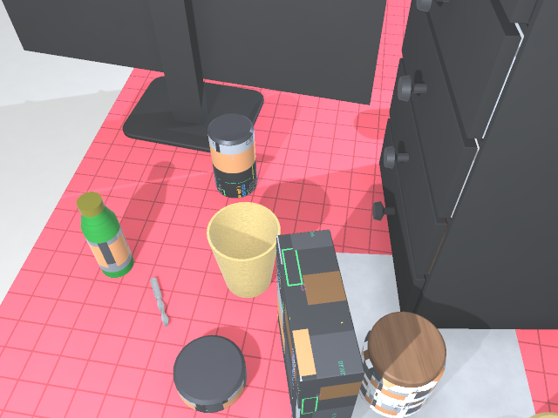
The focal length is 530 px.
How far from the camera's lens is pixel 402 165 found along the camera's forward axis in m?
0.682

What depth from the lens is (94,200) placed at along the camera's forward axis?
64.1cm

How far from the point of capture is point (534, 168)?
446 mm

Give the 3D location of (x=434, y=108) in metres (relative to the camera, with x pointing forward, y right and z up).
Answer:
(0.532, 0.158, 0.102)

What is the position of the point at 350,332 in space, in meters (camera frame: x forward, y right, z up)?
(0.477, 0.064, -0.112)

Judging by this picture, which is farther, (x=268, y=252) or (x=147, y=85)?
(x=147, y=85)

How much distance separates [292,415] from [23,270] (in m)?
0.427

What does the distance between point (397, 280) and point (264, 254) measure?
0.201 metres

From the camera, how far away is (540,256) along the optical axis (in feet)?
1.800

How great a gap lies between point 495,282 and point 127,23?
651 millimetres

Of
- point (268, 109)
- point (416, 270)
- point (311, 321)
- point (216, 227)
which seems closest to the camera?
point (311, 321)

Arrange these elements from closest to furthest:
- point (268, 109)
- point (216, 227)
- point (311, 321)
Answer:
point (311, 321)
point (216, 227)
point (268, 109)

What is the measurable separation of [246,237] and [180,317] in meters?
0.136

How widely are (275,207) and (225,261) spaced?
0.200 metres

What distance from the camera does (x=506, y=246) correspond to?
0.536 m

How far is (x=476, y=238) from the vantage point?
0.525 m

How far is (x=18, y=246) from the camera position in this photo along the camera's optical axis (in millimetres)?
1737

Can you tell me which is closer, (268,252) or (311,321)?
(311,321)

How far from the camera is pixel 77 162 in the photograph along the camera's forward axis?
77.83 inches

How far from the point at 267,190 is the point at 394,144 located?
0.694 ft

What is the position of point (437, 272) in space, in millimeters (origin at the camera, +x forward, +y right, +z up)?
(575, 173, -69)

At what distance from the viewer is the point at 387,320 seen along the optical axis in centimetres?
57.3
